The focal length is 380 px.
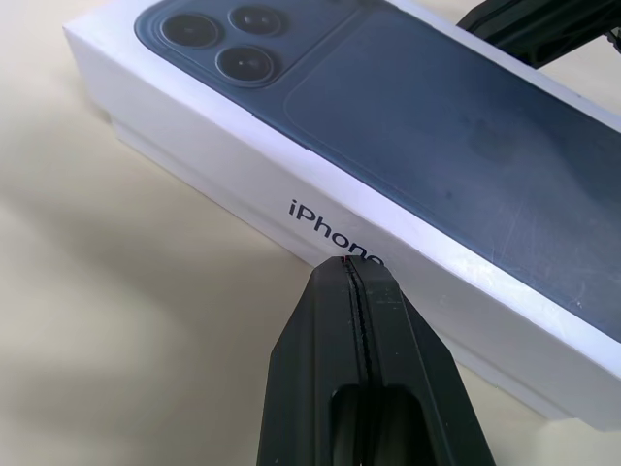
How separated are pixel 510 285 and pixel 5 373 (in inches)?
4.55

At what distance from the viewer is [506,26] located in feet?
0.452

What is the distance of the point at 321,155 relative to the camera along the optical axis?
8.8 centimetres

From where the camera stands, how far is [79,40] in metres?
0.092

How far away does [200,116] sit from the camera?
0.290 ft

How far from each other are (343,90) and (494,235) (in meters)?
0.052

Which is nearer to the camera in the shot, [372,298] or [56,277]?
[372,298]

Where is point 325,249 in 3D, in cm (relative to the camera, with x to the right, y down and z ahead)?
(0.4, 0.4, 10.1)

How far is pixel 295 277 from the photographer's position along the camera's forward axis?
0.114m

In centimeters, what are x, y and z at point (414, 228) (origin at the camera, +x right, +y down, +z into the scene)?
(2.3, -0.1, 8.4)

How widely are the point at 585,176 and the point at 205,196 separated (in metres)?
0.109

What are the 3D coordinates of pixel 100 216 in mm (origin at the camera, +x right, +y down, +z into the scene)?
(-61, -5, 110)

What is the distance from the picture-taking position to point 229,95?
3.62 inches

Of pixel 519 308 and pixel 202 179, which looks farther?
pixel 202 179

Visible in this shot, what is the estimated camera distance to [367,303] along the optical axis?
72 millimetres

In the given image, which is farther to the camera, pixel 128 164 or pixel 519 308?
pixel 128 164

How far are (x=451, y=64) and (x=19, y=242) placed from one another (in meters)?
0.132

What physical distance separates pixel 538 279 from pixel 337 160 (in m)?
0.053

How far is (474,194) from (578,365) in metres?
0.044

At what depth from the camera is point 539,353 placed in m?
0.087

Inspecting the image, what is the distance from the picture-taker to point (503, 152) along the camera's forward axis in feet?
0.333
